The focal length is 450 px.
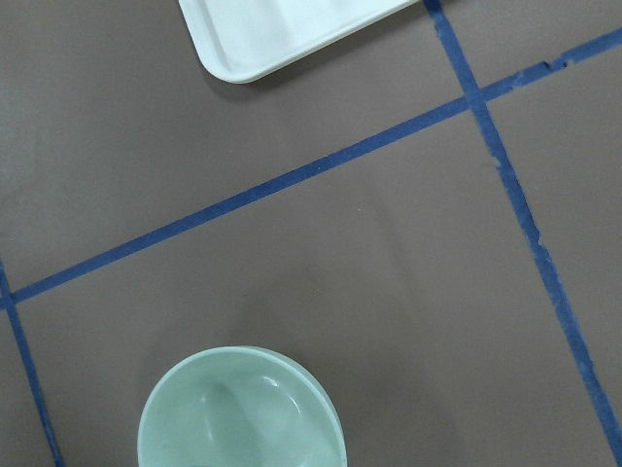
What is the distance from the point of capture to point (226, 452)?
1.067ft

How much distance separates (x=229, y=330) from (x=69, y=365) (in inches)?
5.62

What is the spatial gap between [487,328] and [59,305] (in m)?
0.33

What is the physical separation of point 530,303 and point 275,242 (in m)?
0.18

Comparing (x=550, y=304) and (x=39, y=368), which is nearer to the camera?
(x=550, y=304)

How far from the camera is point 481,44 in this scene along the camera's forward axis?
0.30m

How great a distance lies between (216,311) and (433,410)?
169 millimetres

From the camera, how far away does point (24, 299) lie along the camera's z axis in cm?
37.3

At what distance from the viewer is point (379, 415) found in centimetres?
31.1

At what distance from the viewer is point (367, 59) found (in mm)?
314

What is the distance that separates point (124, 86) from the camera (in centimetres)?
35.4

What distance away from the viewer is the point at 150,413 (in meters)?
0.29

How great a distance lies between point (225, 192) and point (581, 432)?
287mm

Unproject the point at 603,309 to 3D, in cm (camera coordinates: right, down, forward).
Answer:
(18.3, 4.9, 28.2)

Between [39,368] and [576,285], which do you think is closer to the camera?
[576,285]

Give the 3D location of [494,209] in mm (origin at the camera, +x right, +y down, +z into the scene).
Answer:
(120, -15, 296)

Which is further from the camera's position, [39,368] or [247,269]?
[39,368]

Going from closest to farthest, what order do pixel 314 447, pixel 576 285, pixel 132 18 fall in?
pixel 576 285 < pixel 314 447 < pixel 132 18

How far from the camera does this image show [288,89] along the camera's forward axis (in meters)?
0.33

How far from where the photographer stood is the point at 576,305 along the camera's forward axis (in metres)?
0.28

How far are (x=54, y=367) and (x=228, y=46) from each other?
291 millimetres

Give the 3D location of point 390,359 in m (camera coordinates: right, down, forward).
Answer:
(0.054, 0.088, 0.310)

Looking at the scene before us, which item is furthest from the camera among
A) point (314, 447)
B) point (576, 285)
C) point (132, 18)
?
point (132, 18)
